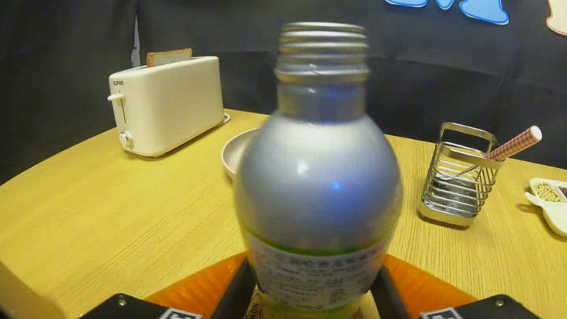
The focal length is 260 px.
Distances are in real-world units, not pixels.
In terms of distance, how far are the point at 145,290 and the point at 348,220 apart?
0.220 m

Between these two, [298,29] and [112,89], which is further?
[112,89]

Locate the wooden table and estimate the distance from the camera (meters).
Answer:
(120,218), 0.276 meters

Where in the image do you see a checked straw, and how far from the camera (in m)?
(514, 143), 0.149 m

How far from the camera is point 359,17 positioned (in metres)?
0.517

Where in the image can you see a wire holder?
(457, 186)

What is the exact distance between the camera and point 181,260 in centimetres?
21.9

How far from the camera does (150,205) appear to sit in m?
0.297

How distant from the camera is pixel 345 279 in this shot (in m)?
0.085

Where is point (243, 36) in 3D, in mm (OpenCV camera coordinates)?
(-130, -412, 674)

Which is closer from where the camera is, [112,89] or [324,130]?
[324,130]

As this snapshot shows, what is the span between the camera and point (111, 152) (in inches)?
17.60

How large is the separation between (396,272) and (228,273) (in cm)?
8.7

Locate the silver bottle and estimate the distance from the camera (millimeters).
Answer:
(318, 178), 71 millimeters

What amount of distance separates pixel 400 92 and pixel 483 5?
1.161 feet

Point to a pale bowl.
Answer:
[238,152]

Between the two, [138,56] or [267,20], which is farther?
[138,56]

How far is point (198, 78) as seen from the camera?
45.7cm

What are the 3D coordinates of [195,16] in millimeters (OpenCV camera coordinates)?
(-314, -544, 708)

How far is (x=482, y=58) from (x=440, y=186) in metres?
0.441

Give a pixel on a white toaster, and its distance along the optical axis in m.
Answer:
(167,104), 0.410 m

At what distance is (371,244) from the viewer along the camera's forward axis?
0.258 feet

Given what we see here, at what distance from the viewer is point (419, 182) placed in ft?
1.035
